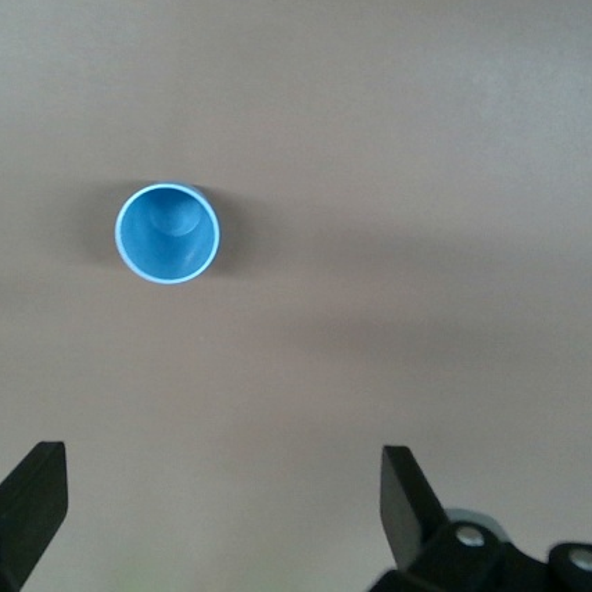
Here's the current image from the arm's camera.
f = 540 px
Please report the distance between the fingertips and the small light-blue tapered plastic cup. Tell me briefly.
Distance is 14.5 inches.
